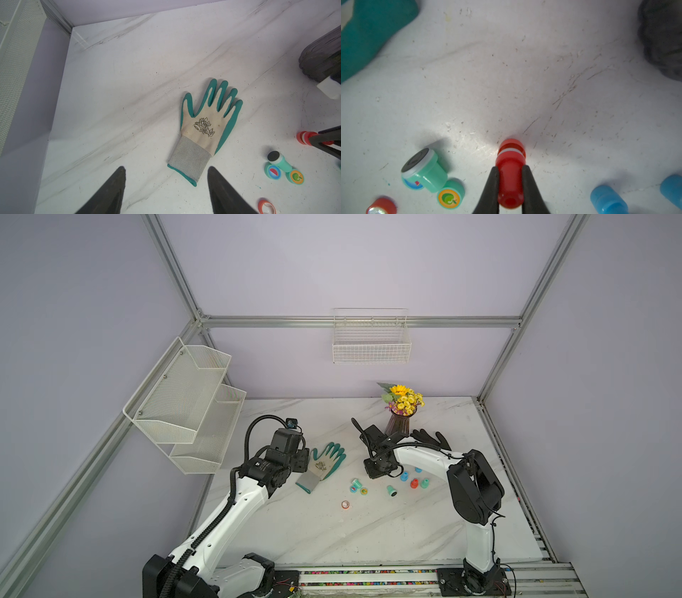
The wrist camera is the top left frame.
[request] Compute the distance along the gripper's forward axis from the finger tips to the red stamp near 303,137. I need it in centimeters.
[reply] 12.8 cm.
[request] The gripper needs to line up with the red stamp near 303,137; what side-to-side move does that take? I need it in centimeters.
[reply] 27.9 cm right.
